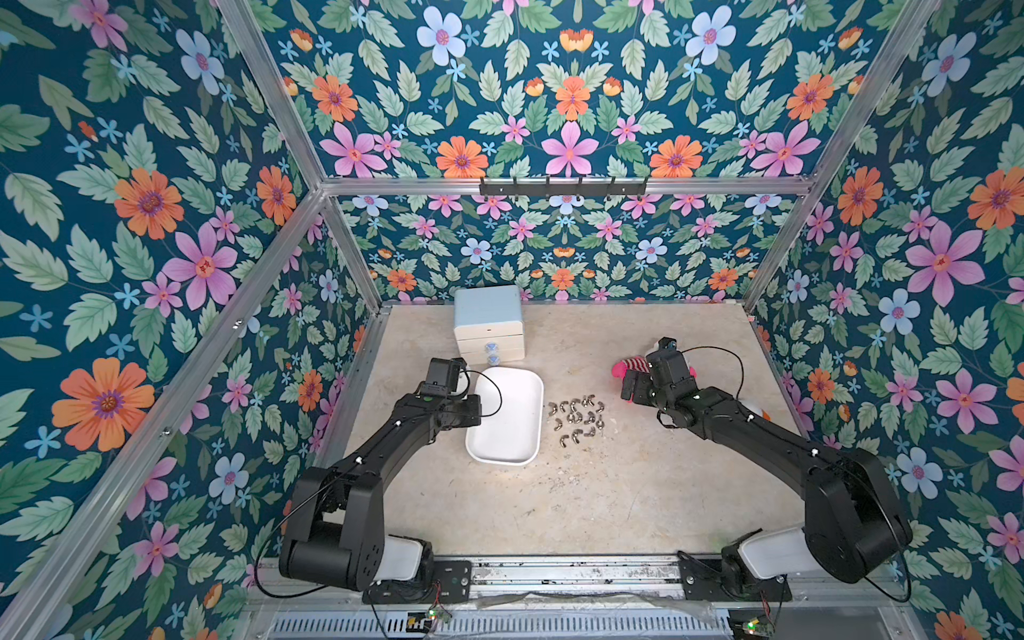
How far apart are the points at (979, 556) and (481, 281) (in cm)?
118.2
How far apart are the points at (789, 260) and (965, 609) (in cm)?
79.7
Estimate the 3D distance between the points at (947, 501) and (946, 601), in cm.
17.7
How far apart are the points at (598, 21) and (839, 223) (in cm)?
68.5
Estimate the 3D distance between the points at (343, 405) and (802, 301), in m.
1.254
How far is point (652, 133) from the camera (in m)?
0.867
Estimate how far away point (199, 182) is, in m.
0.645
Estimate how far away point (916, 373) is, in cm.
72.0
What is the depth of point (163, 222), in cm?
58.6
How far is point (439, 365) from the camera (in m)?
0.718
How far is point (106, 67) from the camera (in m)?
0.513
